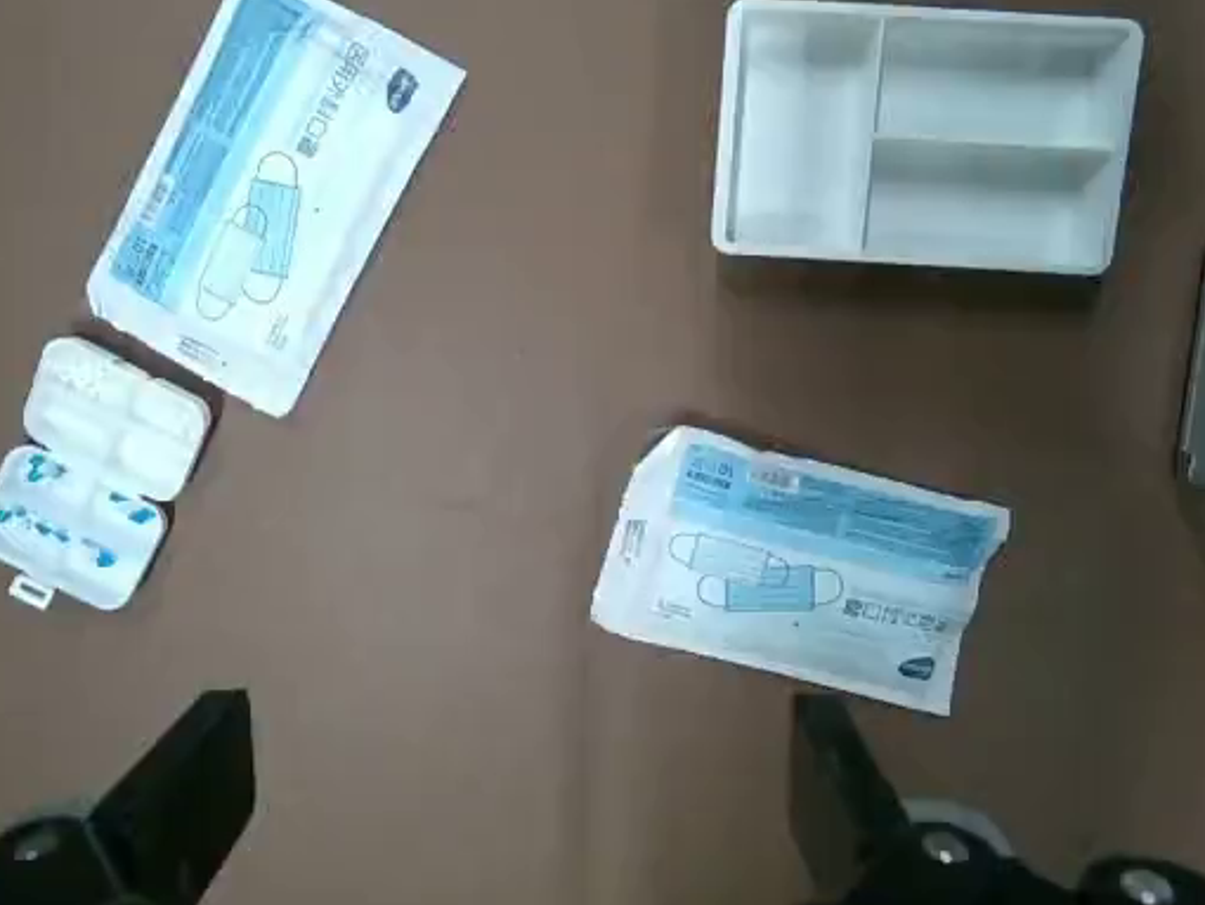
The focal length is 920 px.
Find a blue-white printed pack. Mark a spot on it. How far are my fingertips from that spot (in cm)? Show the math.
Where the fingertips would meet: at (527, 707), depth ~ 15.6 cm
Blue-white printed pack: at (305, 114), depth ~ 55.4 cm
Ahead = object depth - fingertip depth = 55.4 - 15.6 = 39.8 cm
Right of the fingertips ~ -15.5 cm
Down from the fingertips ~ -23.0 cm
Total distance = sqrt(ahead**2 + right**2 + down**2) = sqrt(39.8**2 + (-15.5)**2 + (-23.0)**2) = 48.5 cm
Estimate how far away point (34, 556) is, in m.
0.597
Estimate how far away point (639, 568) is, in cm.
59.2
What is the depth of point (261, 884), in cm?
64.2
